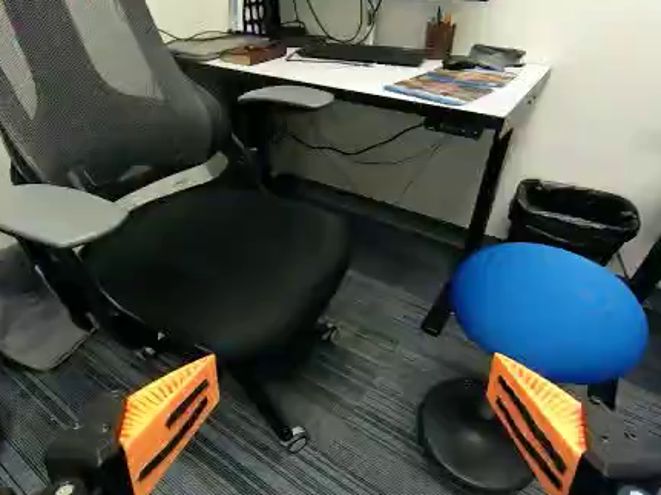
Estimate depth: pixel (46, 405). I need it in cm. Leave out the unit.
108.6
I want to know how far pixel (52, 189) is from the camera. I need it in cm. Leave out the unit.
52.6
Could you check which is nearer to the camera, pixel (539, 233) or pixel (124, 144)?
pixel (124, 144)
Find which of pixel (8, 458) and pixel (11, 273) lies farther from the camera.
pixel (11, 273)
